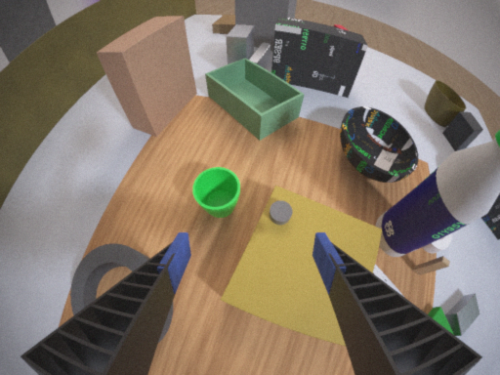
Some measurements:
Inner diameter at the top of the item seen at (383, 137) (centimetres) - 11 cm
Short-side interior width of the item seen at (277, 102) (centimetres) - 7 cm
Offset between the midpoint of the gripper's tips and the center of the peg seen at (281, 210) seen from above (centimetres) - 5 cm
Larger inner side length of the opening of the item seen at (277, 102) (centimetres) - 12 cm
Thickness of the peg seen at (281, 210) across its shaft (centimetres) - 2 cm
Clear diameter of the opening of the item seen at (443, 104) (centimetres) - 9 cm
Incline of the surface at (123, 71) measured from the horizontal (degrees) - 89°
